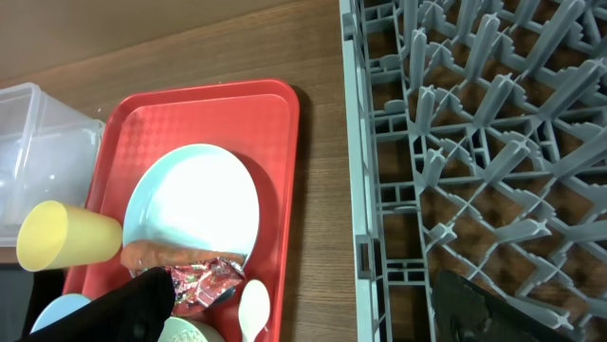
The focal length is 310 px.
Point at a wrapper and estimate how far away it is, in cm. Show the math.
Position in the image: (204, 279)
Edges: (203, 262), (210, 305)
Span in the image = √((210 - 203)² + (305 - 262)²) = 44 px
Actual span ≈ 4.3 cm
Depth = focal length · actual span / span in the image = 310 · 4.3 / 44 = 30.3 cm
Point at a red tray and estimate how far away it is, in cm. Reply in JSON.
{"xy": [285, 105], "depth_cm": 37.6}
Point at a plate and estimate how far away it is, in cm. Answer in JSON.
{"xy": [194, 203], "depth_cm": 37.6}
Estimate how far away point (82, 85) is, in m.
0.522
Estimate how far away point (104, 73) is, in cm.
51.1
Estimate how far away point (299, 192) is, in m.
0.343
